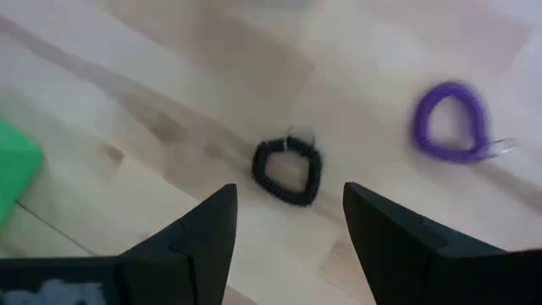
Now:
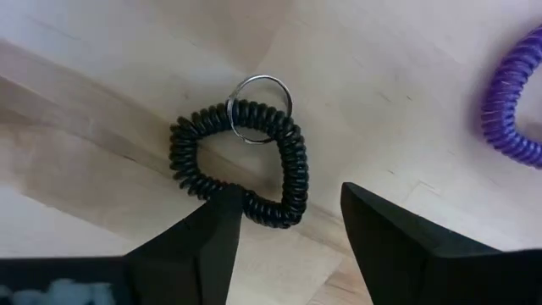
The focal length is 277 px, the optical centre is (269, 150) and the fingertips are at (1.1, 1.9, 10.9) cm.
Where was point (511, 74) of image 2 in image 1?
[425, 107]
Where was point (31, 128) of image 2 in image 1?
[176, 143]
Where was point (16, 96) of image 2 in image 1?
[171, 125]
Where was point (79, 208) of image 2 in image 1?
[192, 190]
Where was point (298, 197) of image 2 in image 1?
[314, 189]
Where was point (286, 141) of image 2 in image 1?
[312, 156]
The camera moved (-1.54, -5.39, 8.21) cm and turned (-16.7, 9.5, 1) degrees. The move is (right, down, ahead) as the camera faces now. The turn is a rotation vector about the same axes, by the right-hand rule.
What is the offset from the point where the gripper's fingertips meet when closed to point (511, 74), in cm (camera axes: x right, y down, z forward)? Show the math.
Same point in image 1: (425, 107)
Lens distortion: small
With the camera's turn undone = (425, 107) rotated by (16.7, -9.5, -1) degrees = (378, 22)
Parallax in x = 378 - 511 = -133 px
Pixels from centre = 378 - 269 = 109 px
Depth = (focal length * move right - pixels from centre * move ahead) / parallax = (277 * (-1.54) - 109 * 8.21) / (-133) = (-426.58 - 894.89) / (-133) = -1321.47 / (-133) = 9.9 cm
Right of the camera: about 8.8 cm
Down from the camera: about -2.8 cm
From the fingertips = (right, down, depth) - fingertips = (8.8, -2.8, 9.9) - (1.1, 1.9, 10.9) = (7.7, -4.7, -1.0) cm
If I closed now, would that point be between the fingertips? no
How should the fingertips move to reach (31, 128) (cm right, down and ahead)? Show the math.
Same point in image 1: (176, 143)
Lens distortion: small
With the camera's turn undone = (176, 143) rotated by (16.7, -9.5, -1) degrees = (113, 57)
Parallax in x = 113 - 31 = 82 px
Pixels from centre = 113 - 269 = -156 px
Depth = (focal length * move right - pixels from centre * move ahead) / parallax = (277 * (-1.54) - (-156) * 8.21) / 82 = (-426.58 - (-1280.76)) / 82 = 854.18 / 82 = 10.4 cm
Right of the camera: about -9.1 cm
Down from the camera: about -0.8 cm
From the fingertips = (right, down, depth) - fingertips = (-9.1, -0.8, 10.4) - (1.1, 1.9, 10.9) = (-10.2, -2.7, -0.5) cm
If I closed now, would that point be between the fingertips? no
